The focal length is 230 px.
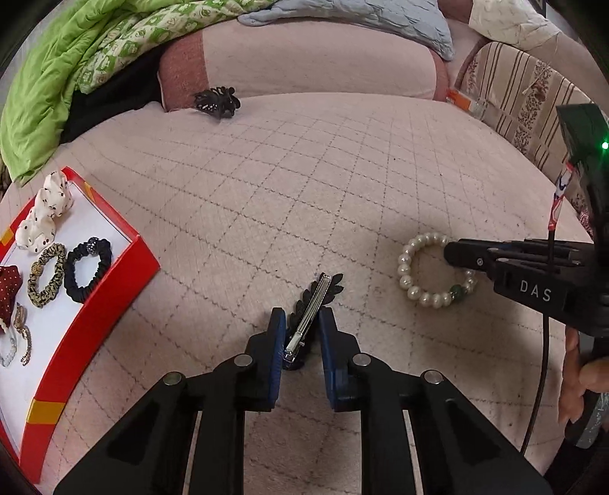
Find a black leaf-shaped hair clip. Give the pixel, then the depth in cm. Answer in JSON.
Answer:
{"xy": [318, 300], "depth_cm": 13.3}

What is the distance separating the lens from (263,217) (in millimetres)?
172

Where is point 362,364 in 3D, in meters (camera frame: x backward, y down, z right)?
(-0.074, 0.039, 0.021)

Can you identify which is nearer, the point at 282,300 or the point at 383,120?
the point at 282,300

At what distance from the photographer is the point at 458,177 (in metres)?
0.242

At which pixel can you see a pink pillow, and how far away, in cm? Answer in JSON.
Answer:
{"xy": [315, 61], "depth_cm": 37.5}

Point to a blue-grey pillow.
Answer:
[380,23]

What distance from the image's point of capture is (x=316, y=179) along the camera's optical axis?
0.667ft

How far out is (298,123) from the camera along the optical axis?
0.276 meters

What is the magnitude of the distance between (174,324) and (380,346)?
12.0 cm

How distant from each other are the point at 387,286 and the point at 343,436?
0.315ft

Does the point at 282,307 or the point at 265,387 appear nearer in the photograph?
the point at 265,387

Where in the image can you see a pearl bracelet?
[405, 266]

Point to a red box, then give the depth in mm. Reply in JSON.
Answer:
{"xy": [126, 289], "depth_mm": 108}

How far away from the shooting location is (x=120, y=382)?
9.0 centimetres

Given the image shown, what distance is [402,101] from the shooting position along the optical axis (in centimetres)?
42.0

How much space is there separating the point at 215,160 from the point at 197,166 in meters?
0.019

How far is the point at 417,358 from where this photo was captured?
11.6 centimetres

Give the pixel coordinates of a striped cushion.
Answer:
(533,99)

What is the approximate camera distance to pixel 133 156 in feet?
0.738

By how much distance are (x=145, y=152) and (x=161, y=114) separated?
17.2 centimetres

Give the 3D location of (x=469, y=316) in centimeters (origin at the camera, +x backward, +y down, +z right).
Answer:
(-13.2, 4.5, 11.9)

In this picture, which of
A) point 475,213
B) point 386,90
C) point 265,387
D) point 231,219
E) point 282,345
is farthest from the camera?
point 386,90
